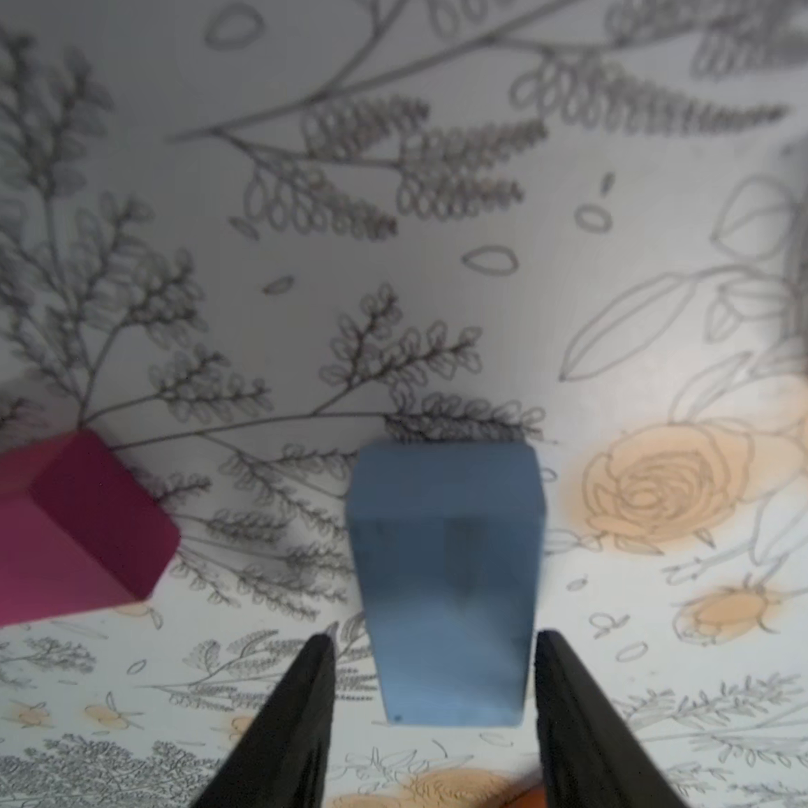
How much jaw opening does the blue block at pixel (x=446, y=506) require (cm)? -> 2.8cm
